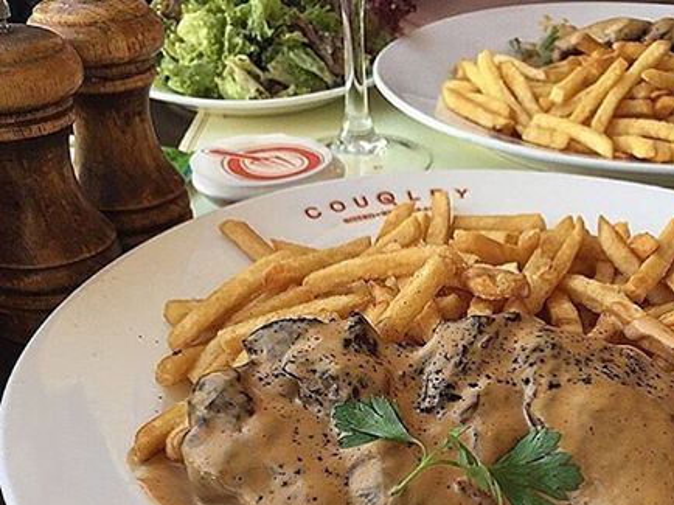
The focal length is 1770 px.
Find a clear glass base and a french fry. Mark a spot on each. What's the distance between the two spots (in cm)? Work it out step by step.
Clear glass base: pixel (381, 156), depth ≈ 104.2 cm
French fry: pixel (298, 311), depth ≈ 79.5 cm
Difference in the image plane ≈ 10.7 cm
Depth difference = 104.2 - 79.5 = 24.7 cm
Total distance = √(difference in the image plane² + depth difference²) = √(10.7² + 24.7²) = 26.9 cm
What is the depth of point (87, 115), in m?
0.877
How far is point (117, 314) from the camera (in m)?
0.809
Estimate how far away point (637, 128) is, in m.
0.970
